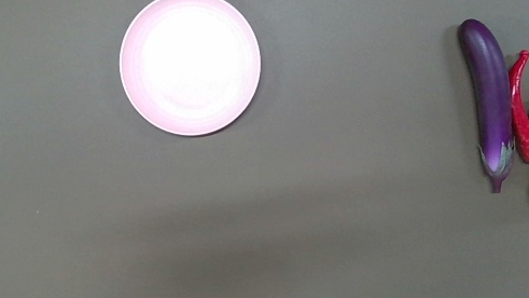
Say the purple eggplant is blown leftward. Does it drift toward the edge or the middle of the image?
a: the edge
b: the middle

b

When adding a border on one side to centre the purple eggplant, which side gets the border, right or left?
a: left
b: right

b

